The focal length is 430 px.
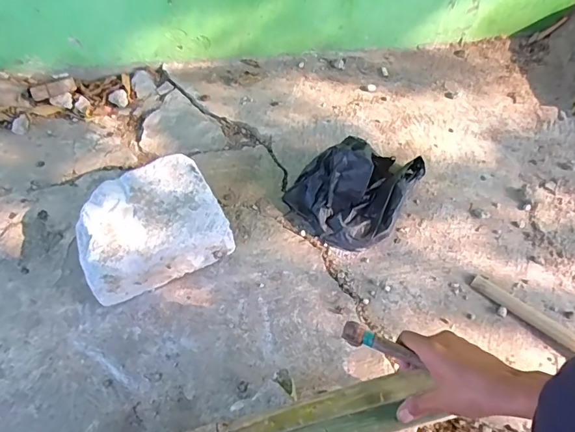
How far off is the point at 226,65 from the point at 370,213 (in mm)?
525

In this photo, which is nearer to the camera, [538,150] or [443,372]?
[443,372]

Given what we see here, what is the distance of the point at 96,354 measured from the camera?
0.667m

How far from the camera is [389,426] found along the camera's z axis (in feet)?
1.700

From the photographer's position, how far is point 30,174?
0.886m

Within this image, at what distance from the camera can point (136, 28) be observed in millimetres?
960

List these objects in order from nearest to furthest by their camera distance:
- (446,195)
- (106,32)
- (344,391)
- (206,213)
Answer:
1. (344,391)
2. (206,213)
3. (446,195)
4. (106,32)

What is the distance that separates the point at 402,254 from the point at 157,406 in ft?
1.514

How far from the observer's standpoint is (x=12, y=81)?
39.82 inches

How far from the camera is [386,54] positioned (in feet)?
3.384

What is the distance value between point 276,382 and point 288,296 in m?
0.163

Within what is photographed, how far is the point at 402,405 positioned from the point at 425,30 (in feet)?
2.775

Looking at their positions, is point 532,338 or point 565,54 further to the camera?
point 565,54

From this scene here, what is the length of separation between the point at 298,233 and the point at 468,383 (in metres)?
0.394

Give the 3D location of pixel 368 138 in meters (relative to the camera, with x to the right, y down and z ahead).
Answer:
(0.170, -0.163, 0.909)

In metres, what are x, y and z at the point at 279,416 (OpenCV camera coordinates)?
(-0.010, 0.244, 0.528)

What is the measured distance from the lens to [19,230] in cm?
80.6

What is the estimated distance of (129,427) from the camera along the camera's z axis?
0.606m

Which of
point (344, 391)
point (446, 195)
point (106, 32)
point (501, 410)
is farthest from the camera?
point (106, 32)

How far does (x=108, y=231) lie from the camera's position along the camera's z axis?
67.0 cm

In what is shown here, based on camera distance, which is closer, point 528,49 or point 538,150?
point 538,150

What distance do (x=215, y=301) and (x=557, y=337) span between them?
21.52 inches

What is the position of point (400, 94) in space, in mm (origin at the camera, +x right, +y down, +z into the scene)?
(252, -272, 967)
